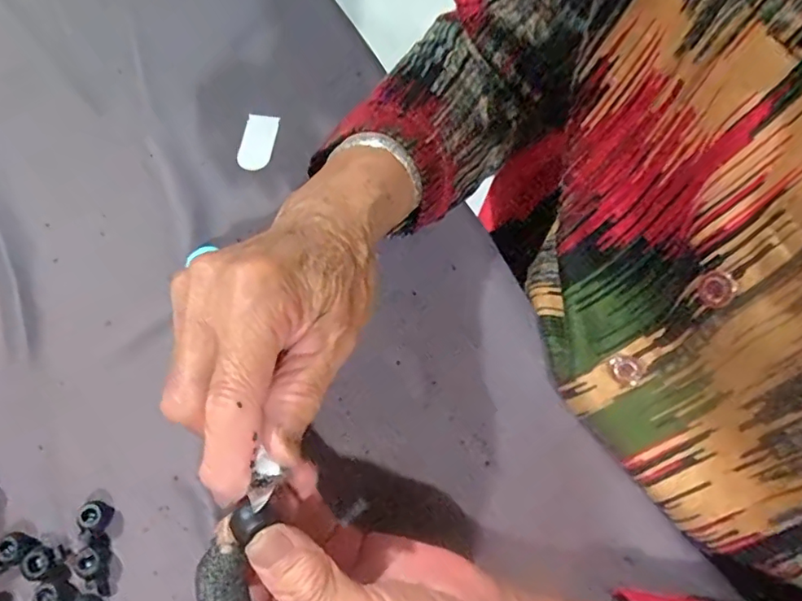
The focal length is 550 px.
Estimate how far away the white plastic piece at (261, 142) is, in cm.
39.2
